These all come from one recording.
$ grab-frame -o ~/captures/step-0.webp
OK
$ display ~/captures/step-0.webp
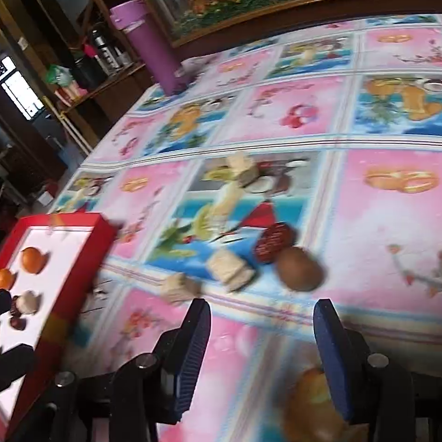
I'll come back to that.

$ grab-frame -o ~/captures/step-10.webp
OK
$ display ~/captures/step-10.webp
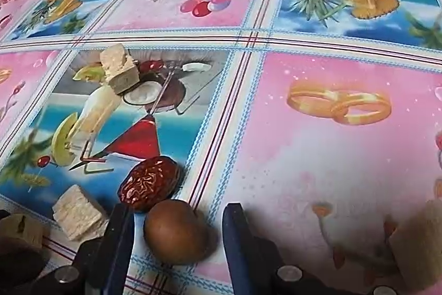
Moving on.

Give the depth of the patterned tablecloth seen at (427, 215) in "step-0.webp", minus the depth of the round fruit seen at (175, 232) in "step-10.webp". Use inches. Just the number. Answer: 1.9
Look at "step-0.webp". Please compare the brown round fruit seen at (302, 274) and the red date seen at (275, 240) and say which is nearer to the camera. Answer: brown round fruit
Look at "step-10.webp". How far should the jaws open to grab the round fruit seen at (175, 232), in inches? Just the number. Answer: 1.0
